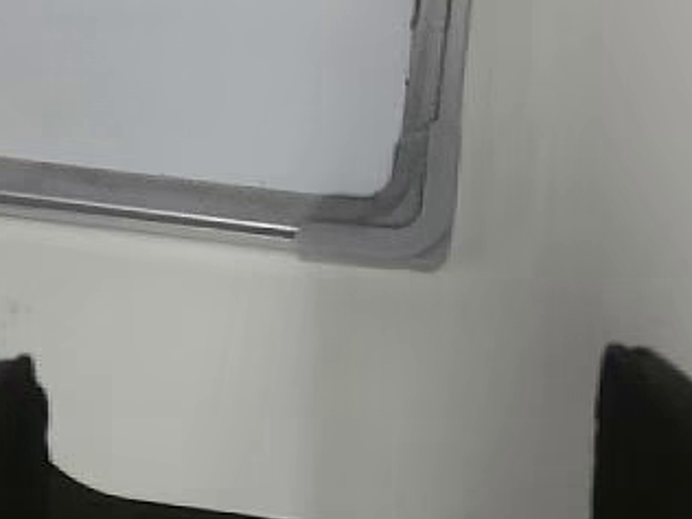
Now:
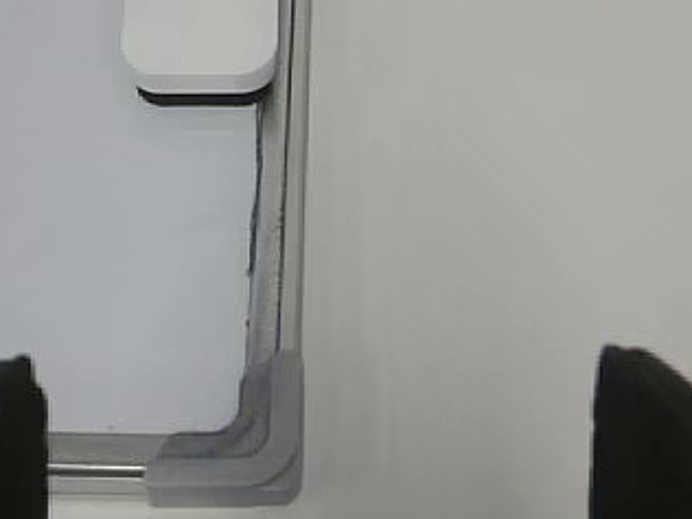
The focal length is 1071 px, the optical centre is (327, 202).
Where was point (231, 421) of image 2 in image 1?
[382, 187]
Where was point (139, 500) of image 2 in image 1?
[288, 253]
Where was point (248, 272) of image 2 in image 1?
[411, 25]
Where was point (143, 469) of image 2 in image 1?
[293, 230]
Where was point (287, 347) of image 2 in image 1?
[447, 111]
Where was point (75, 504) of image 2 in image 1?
[225, 253]
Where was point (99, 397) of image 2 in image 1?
[249, 152]
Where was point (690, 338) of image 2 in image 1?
out of view
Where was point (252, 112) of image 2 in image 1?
out of view
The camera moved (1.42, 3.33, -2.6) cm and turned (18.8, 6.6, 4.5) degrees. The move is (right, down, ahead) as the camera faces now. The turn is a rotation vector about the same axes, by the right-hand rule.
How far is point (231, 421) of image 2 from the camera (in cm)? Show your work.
In image 1: (382, 187)
Lens distortion: small
Corrected for the turn = (382, 187) rotated by (-18.8, -6.6, -4.5) degrees = (270, 551)
Disparity in y = 551 − 421 = 130 px
Pixels from centre = 551 − 202 = 349 px
Depth = (focal length × move down − pixels from centre × move ahead) ÷ disparity = (1071 × 3.33 − 349 × (-2.6)) ÷ 130 = (3566.43 − (-907.4)) ÷ 130 = 4473.83 ÷ 130 = 34.4 cm
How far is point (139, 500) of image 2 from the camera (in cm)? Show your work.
In image 1: (288, 253)
Lens distortion: small
Corrected for the turn = (288, 253) rotated by (-18.8, -6.6, -4.5) degrees = (174, 636)
Disparity in y = 636 − 500 = 136 px
Pixels from centre = 636 − 202 = 434 px
Depth = (focal length × move down − pixels from centre × move ahead) ÷ disparity = (1071 × 3.33 − 434 × (-2.6)) ÷ 136 = (3566.43 − (-1128.4)) ÷ 136 = 4694.83 ÷ 136 = 34.5 cm
